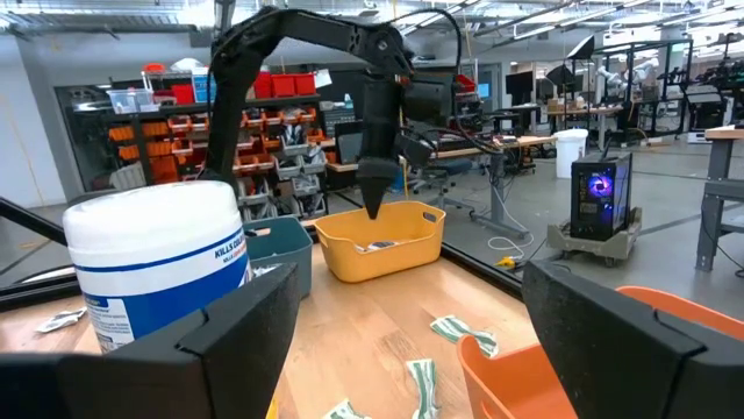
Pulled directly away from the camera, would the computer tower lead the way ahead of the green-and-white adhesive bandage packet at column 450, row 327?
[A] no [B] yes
B
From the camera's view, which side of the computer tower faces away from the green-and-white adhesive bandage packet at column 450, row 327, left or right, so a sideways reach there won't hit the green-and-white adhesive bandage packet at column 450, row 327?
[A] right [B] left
A
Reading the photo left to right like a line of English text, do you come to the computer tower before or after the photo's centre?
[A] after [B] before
A
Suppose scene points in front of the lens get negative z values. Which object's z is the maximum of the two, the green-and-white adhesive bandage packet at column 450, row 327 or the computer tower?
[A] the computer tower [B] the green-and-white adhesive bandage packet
B
